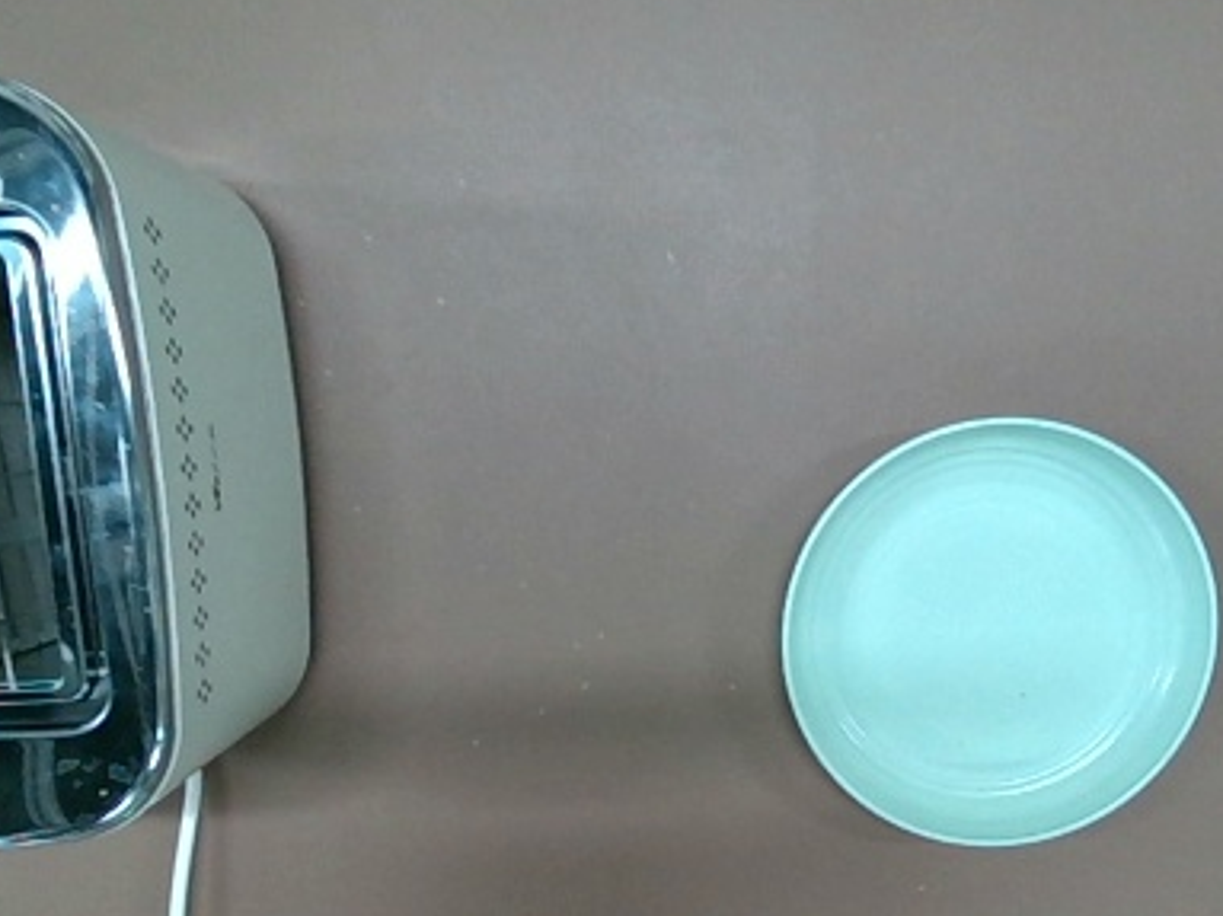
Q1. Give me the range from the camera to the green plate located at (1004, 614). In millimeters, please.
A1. 578 millimeters.

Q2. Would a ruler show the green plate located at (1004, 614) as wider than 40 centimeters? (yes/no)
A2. No.

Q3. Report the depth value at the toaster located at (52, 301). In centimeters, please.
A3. 38.3 centimeters.

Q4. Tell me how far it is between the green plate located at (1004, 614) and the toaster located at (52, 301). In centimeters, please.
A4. 40.9 centimeters.

